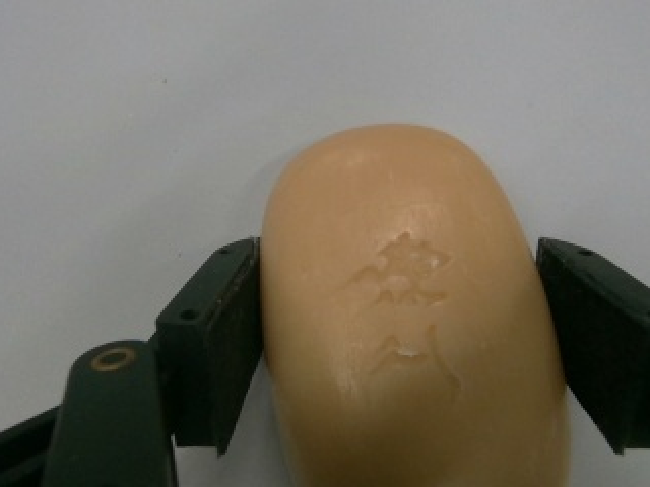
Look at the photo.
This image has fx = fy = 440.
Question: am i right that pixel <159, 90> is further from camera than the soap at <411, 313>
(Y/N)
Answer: Y.

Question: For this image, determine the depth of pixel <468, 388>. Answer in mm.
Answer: Somewhere near 69 millimeters.

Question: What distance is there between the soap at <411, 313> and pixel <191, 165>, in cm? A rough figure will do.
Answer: They're about 8 centimeters apart.

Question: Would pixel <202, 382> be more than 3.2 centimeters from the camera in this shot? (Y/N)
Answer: Y.

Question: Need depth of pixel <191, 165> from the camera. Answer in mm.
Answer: Around 121 millimeters.

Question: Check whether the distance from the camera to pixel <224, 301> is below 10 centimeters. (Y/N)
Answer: Y.

